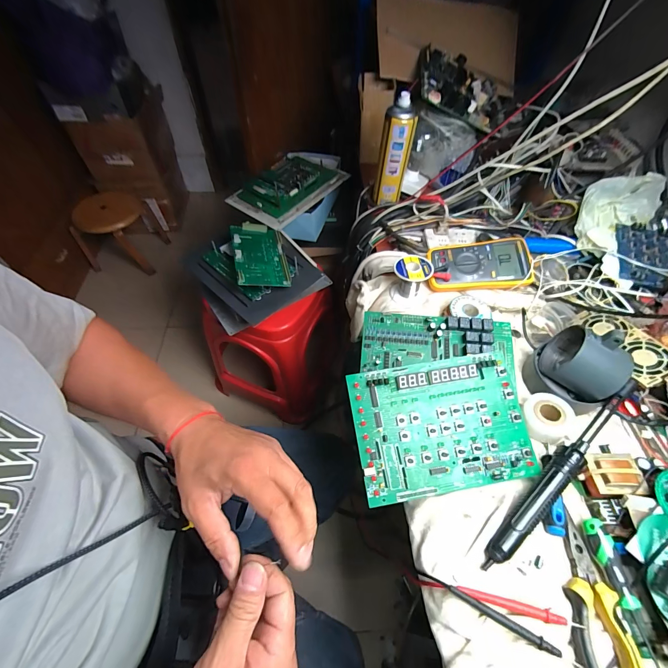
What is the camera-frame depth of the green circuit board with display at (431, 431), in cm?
41.2
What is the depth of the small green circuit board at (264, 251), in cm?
77.8
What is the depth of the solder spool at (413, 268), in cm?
54.9
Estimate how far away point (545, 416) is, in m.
0.424
